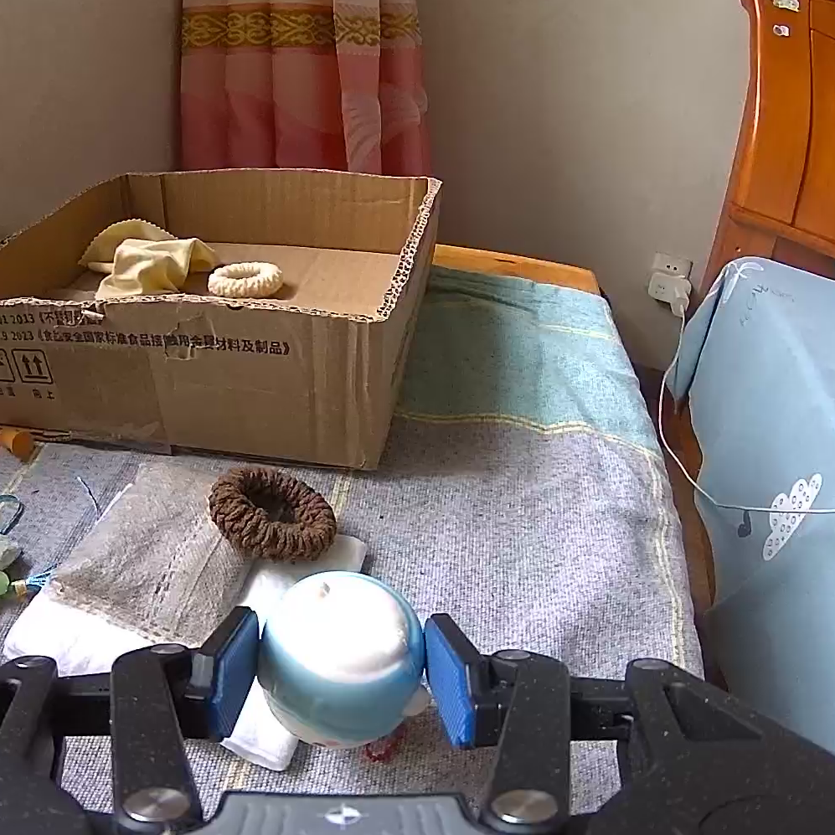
Of the pair the brown scrunchie at (268, 512) and the cream scrunchie at (254, 277), the one farther out is the cream scrunchie.
The distance between the camera and the cardboard box comes out to 24.4cm.
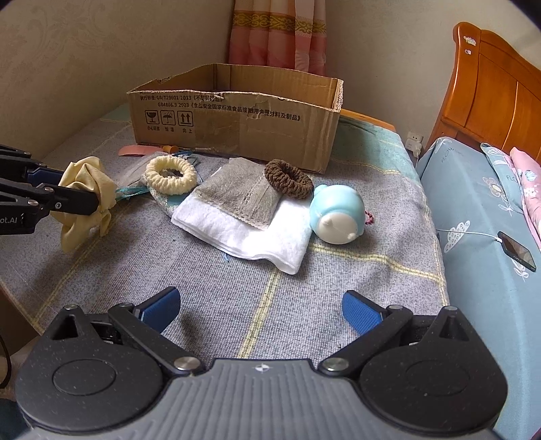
Of the pair the cardboard box and the grey patterned cover at (243, 309), the one farther out is the cardboard box.
The distance between the camera and the brown scrunchie at (284, 177) comes out to 21.3cm.
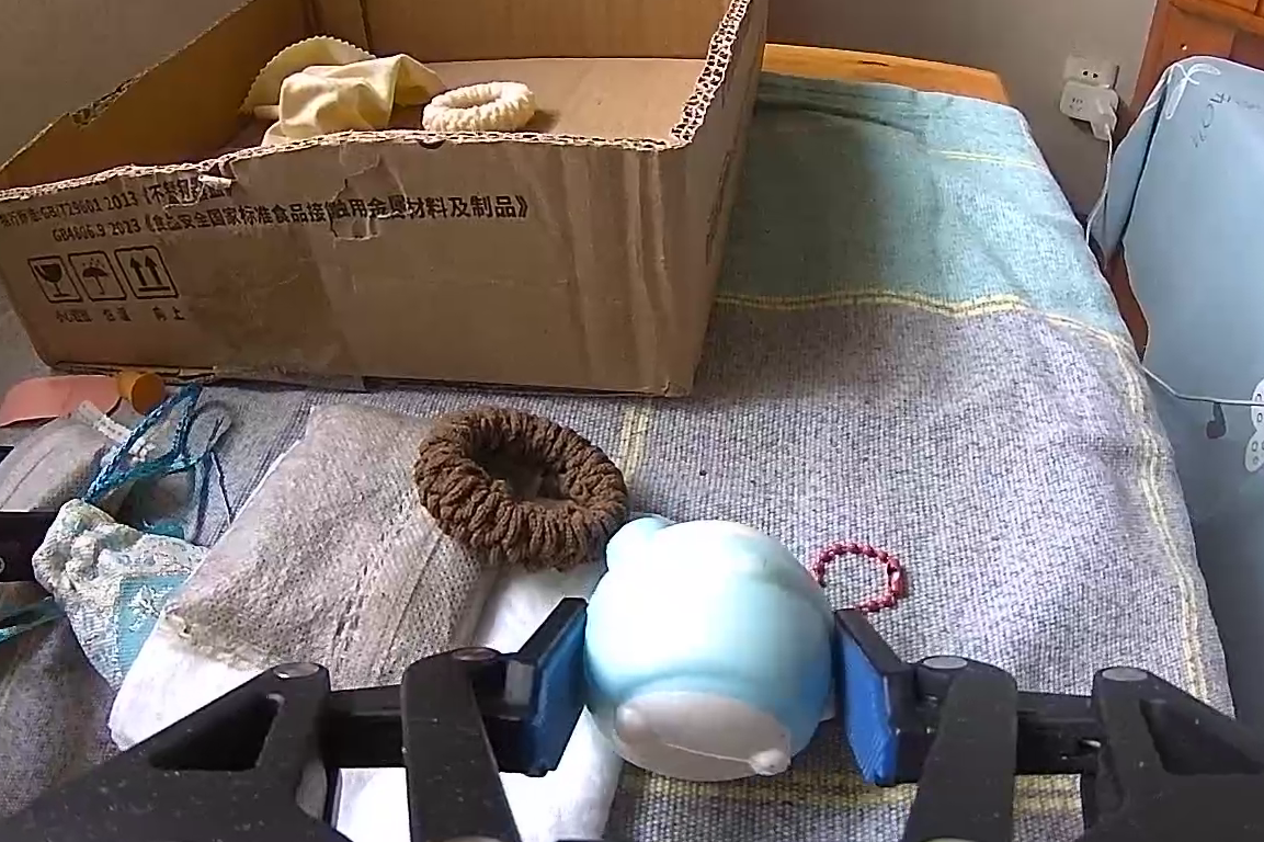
Of the pair the cream scrunchie and the cardboard box, the one farther out is the cream scrunchie.
The distance between the camera and the light blue plush toy comes out to 11.6cm.
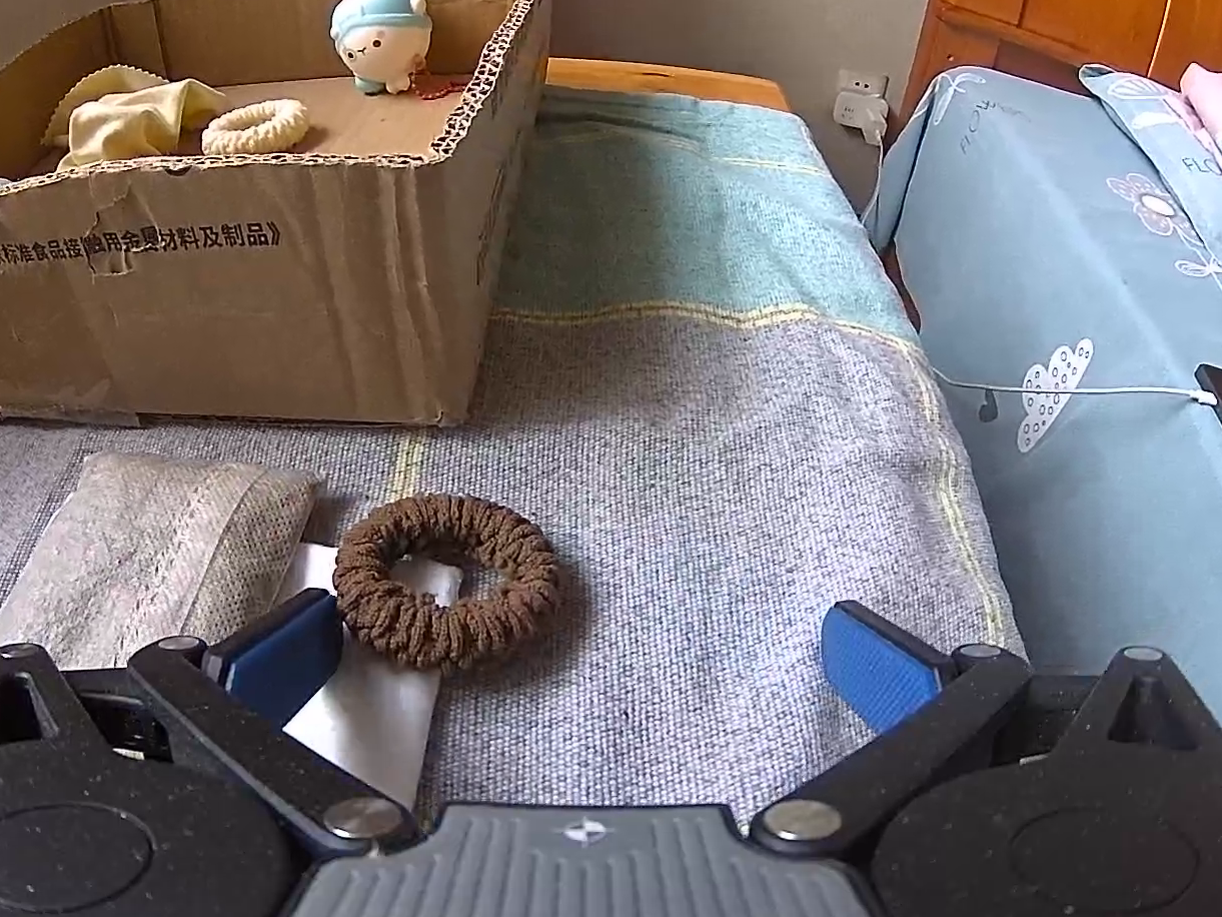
Of the pair the cream scrunchie at (256, 128) and the cardboard box, the one farther out is the cream scrunchie.
The distance between the camera and the round blue-and-white plush toy comes out to 28.7cm.
